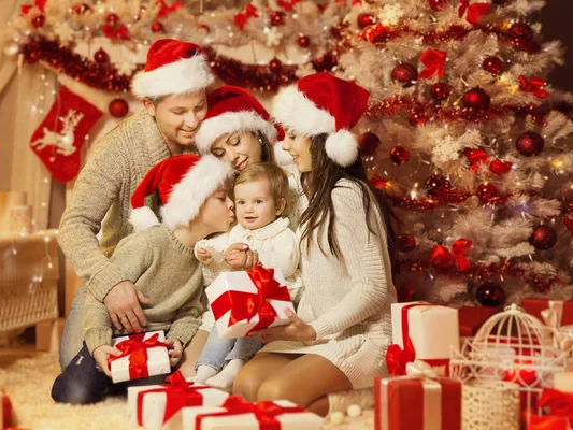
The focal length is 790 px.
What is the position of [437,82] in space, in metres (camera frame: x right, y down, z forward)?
(0.76, -0.67, 4.00)

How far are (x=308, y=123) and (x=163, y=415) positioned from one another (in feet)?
3.88

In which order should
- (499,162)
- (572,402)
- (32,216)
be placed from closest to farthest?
(572,402)
(499,162)
(32,216)

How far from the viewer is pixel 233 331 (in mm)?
2684

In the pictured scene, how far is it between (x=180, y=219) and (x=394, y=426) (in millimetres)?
1204

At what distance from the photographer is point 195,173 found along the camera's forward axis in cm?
310

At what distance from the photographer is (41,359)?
4.13 meters

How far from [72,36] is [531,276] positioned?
2994 millimetres

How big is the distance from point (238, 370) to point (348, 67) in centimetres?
193

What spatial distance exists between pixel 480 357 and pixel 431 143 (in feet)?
5.60

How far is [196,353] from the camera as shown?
310cm

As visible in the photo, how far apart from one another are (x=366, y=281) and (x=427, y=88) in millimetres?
1728

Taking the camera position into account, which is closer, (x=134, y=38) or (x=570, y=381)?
(x=570, y=381)

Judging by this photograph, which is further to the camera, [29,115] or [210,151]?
[29,115]

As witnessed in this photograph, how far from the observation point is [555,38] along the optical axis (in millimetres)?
5458

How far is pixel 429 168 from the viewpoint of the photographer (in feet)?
14.5

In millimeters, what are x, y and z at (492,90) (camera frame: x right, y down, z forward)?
(1039, -625, 4005)

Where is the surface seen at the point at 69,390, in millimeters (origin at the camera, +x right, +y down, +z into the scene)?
(-840, 680, 3063)

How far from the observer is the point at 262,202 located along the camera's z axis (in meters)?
3.04

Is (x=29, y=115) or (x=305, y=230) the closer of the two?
(x=305, y=230)

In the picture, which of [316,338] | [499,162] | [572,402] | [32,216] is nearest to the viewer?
[572,402]

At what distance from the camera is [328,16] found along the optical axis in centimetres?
485

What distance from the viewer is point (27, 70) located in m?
5.00
